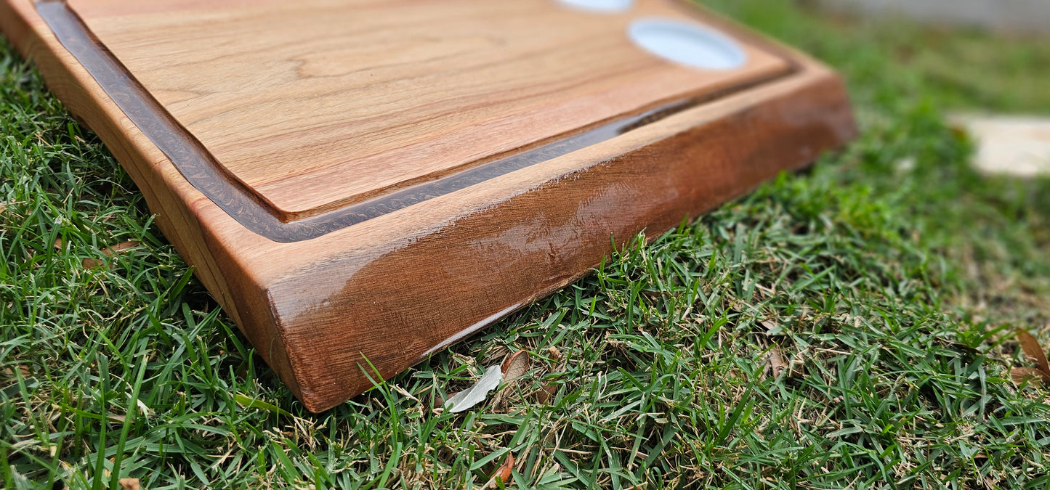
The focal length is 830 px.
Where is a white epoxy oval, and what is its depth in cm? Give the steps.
Location: (687, 43)
Edge pixels: (627, 28), (747, 59)
Apparent size = sqrt((747 - 627)**2 + (59 - 28)**2) = 124 px
Actual size ~ 7.0 cm
Distance from the camera = focal length * actual size / apparent size = 830 * 7.0 / 124 = 46.9 cm
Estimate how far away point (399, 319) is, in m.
0.29
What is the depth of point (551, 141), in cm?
34.6
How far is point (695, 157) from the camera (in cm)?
37.5
